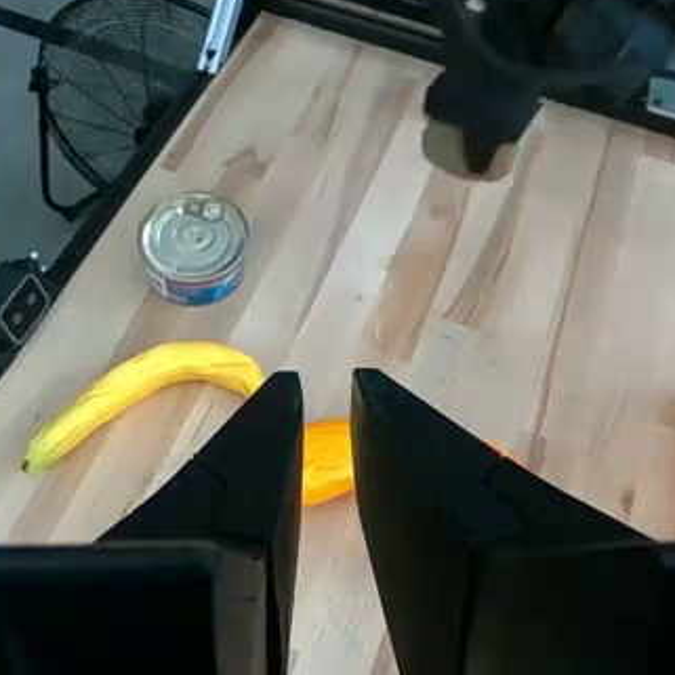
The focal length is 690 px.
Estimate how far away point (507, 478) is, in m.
0.070
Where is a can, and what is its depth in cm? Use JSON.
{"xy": [196, 230], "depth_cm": 53.1}
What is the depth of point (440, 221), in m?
0.592
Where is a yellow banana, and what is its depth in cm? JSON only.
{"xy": [186, 360], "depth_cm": 48.4}
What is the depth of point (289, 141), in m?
0.637
